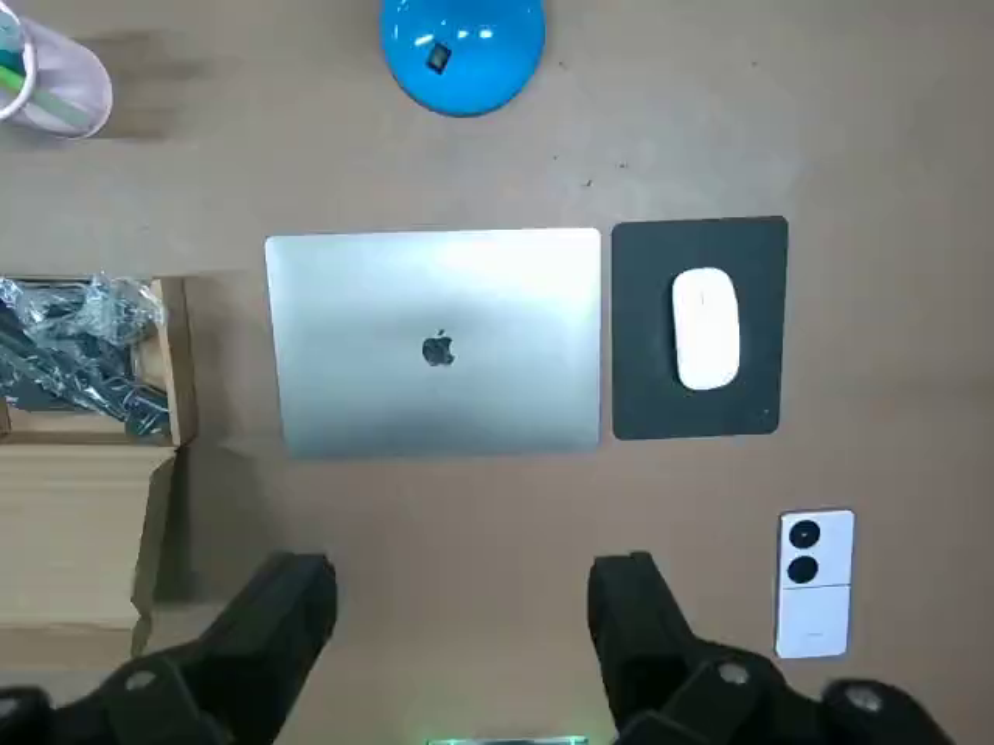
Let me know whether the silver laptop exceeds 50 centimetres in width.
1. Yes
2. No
2.

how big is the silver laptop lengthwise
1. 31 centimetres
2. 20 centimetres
1.

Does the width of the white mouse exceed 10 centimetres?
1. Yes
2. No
2.

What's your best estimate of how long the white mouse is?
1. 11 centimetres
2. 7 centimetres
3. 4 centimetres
1.

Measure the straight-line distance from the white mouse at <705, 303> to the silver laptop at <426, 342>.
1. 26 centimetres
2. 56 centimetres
1.

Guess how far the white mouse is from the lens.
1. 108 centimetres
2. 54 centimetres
2.

